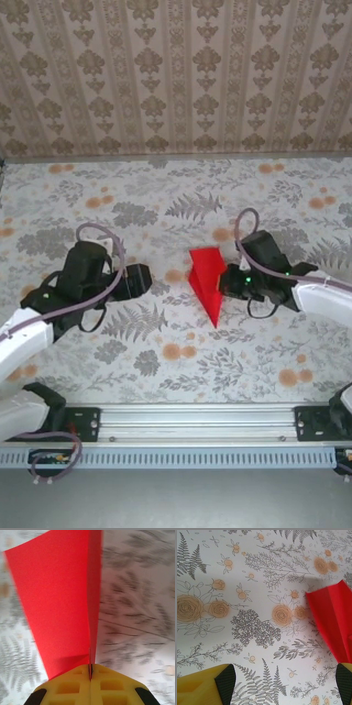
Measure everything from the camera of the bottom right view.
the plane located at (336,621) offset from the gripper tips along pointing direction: 14.1 centimeters
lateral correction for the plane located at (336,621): right
